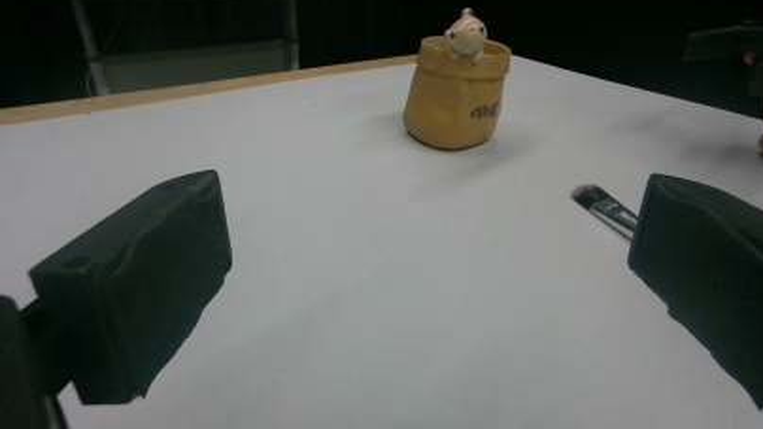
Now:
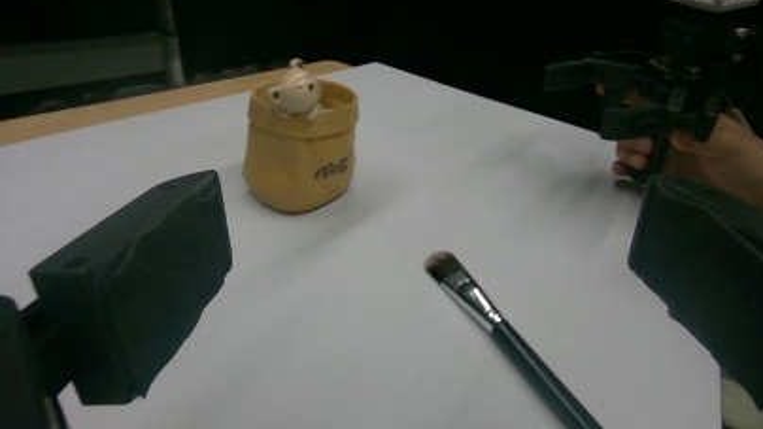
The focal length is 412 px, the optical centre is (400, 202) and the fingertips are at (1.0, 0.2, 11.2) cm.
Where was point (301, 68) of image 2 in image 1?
[472, 16]
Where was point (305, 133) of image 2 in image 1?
[469, 73]
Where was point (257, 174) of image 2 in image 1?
[419, 114]
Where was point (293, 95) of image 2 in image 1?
[466, 37]
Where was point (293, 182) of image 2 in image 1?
[452, 119]
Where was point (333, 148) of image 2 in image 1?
[488, 92]
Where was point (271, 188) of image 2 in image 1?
[430, 125]
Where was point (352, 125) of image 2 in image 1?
[504, 75]
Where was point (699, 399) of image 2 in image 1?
out of view
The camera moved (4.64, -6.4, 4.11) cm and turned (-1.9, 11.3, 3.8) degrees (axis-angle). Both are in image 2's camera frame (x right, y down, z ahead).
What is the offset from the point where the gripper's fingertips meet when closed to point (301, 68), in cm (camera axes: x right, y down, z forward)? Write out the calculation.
Same point in image 1: (472, 16)
Lens distortion: small
Without the rotation = (472, 16) rotated by (1.9, -11.3, -3.8) degrees = (378, 0)
Shift in x = 378 − 301 = 77 px
Pixels from centre = 378 − 400 = -22 px
Depth = (focal length × move right − pixels from centre × move ahead) ÷ shift = (412 × 4.64 − (-22) × 4.11) ÷ 77 = (1911.68 − (-90.42)) ÷ 77 = 2002.1 ÷ 77 = 26.0 cm
Right of the camera = (x − centre x) × depth ÷ focal length = (301 − 400) × 26.0 ÷ 412 = -6.2 cm
Down from the camera = (y − centre y) × depth ÷ focal length = (68 − 202) × 26.0 ÷ 412 = -8.5 cm
Offset = (right, down, depth) − fingertips = (-6.2, -8.5, 26.0) − (1.0, 0.2, 11.2) = (-7.2, -8.7, 14.8) cm
Would closing now pinch that exact spot? no
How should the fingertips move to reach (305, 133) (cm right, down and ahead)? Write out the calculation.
Same point in image 1: (469, 73)
Lens distortion: small
Without the rotation = (469, 73) rotated by (1.9, -11.3, -3.8) degrees = (378, 58)
Shift in y = 58 − 133 = -75 px
Pixels from centre = 58 − 202 = -144 px
Depth = (focal length × move down − pixels from centre × move ahead) ÷ shift = (412 × (-6.4) − (-144) × 4.11) ÷ (-75) = (-2636.8 − (-591.84)) ÷ (-75) = -2044.96 ÷ (-75) = 27.3 cm
Right of the camera = (x − centre x) × depth ÷ focal length = (305 − 400) × 27.3 ÷ 412 = -6.3 cm
Down from the camera = (y − centre y) × depth ÷ focal length = (133 − 202) × 27.3 ÷ 412 = -4.6 cm
Offset = (right, down, depth) − fingertips = (-6.3, -4.6, 27.3) − (1.0, 0.2, 11.2) = (-7.3, -4.8, 16.1) cm
Would closing now pinch that exact spot? no
